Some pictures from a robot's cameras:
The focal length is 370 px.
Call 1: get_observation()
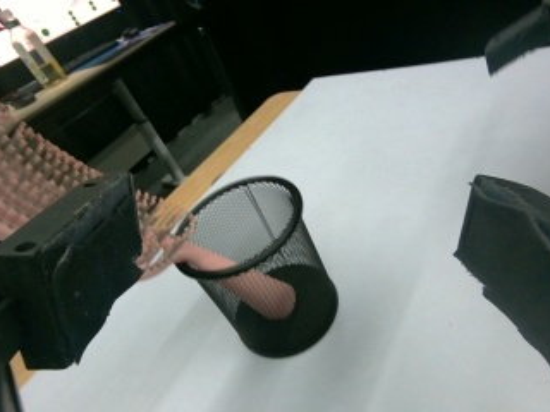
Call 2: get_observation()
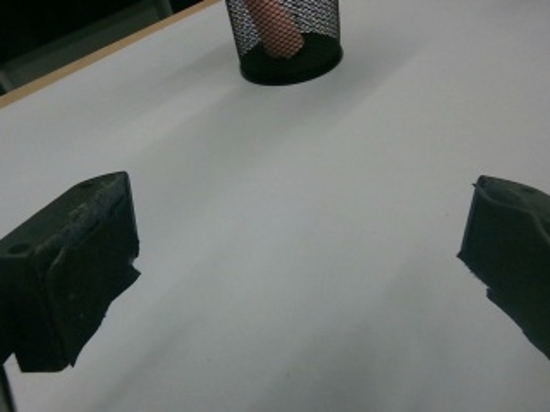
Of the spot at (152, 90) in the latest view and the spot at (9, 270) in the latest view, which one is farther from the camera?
It's the spot at (152, 90) in the latest view.
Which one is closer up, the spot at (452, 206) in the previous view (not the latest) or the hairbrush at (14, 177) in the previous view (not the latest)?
Looks like the hairbrush at (14, 177) in the previous view (not the latest).
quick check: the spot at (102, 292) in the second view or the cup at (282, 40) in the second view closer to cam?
The spot at (102, 292) in the second view is the nearer one.
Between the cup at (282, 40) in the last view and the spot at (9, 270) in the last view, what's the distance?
Close to 253 millimeters.
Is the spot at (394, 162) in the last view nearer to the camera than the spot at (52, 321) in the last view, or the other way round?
Going with the spot at (52, 321) in the last view.
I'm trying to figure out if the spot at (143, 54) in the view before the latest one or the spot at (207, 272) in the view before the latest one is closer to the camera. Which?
The closer one is the spot at (207, 272) in the view before the latest one.
